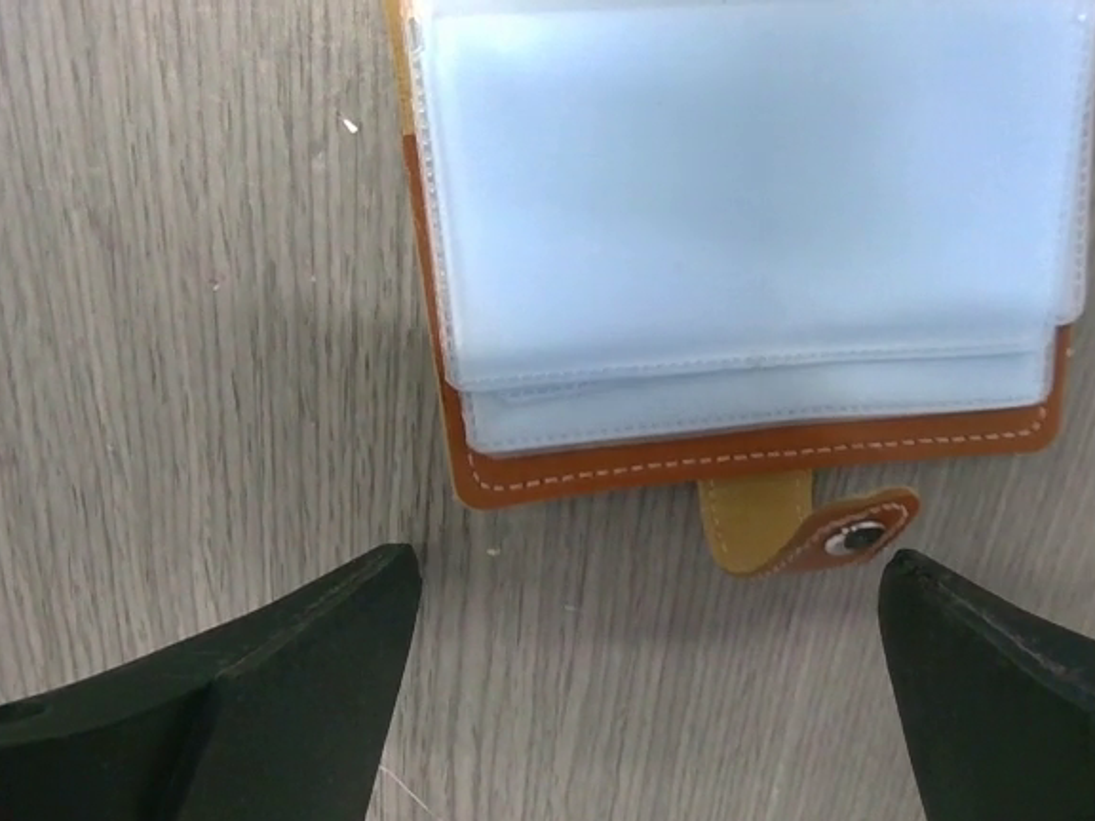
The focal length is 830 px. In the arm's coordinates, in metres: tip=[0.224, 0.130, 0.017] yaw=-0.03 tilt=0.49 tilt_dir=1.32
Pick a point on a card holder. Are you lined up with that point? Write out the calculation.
Card holder: at (748, 190)
Where the gripper would land: (636, 544)
Gap right in the image ≈ 0.016 m
Gap up in the image ≈ 0.066 m
Image right, in the arm's axes = (cos(yaw), sin(yaw)) = (cos(-0.03), sin(-0.03)) = (1.000, -0.030)
Image up, in the arm's axes = (-sin(yaw), cos(yaw)) = (0.030, 1.000)
Move = gap right × image right + gap up × image up = 0.016 × (1.000, -0.030) + 0.066 × (0.030, 1.000) = (0.018, 0.066) m
Goal = tip + move = (0.224, 0.130) + (0.018, 0.066) = (0.242, 0.196) m
Distance to move = √(0.018² + 0.066²) = 0.068 m
Lined up (within 0.02 m)? 0.068 ≥ 0.02, so no
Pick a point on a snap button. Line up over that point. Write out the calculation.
Snap button: at (860, 536)
Where the gripper would land: (636, 544)
Gap right in the image ≈ 0.033 m
Gap up in the image ≈ 0.014 m
Image right, in the arm's axes = (cos(yaw), sin(yaw)) = (cos(-0.03), sin(-0.03)) = (1.000, -0.030)
Image up, in the arm's axes = (-sin(yaw), cos(yaw)) = (0.030, 1.000)
Move = gap right × image right + gap up × image up = 0.033 × (1.000, -0.030) + 0.014 × (0.030, 1.000) = (0.033, 0.013) m
Goal = tip + move = (0.224, 0.130) + (0.033, 0.013) = (0.257, 0.143) m
Distance to move = √(0.033² + 0.013²) = 0.035 m
Lined up before moving (within 0.02 m)? 0.035 ≥ 0.02, so no
